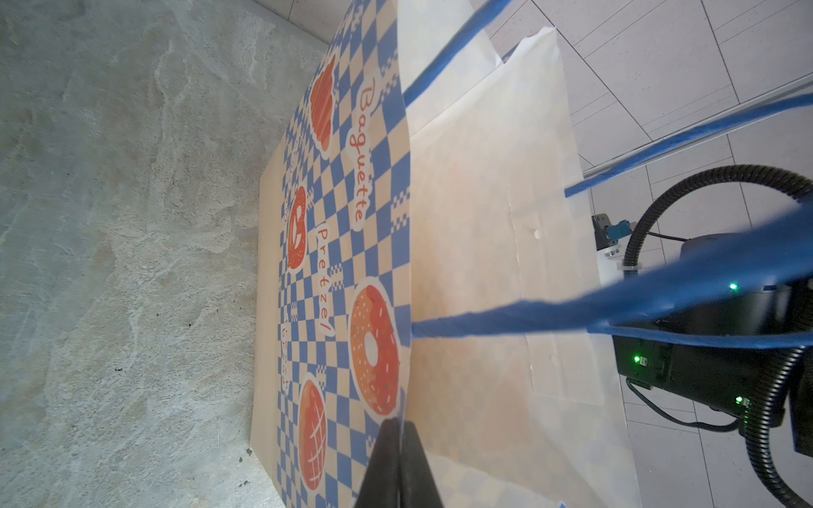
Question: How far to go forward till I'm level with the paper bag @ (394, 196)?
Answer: 4.2 cm from the fingertips.

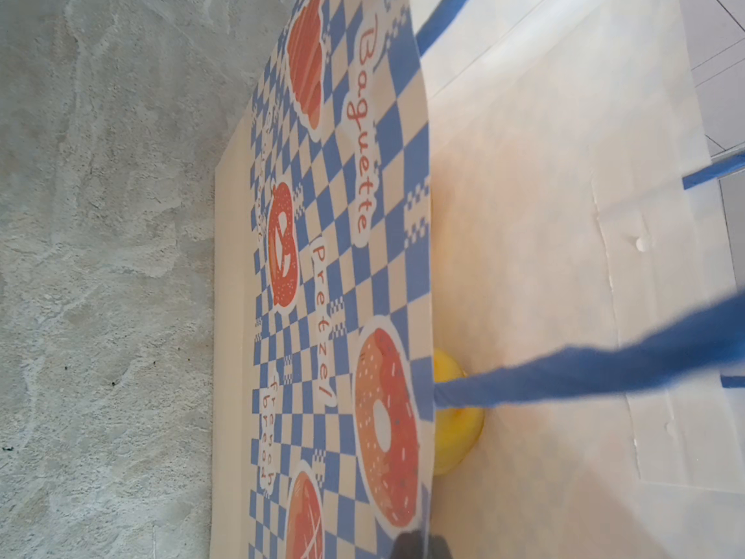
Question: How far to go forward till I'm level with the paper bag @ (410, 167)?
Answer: 4.3 cm from the fingertips.

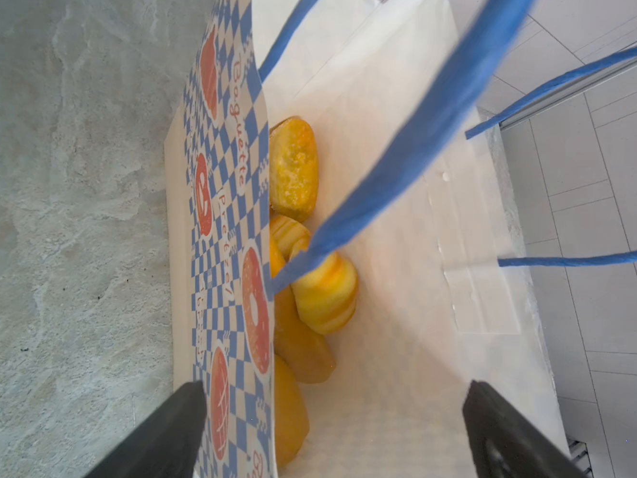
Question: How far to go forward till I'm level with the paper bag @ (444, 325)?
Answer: 10.4 cm from the fingertips.

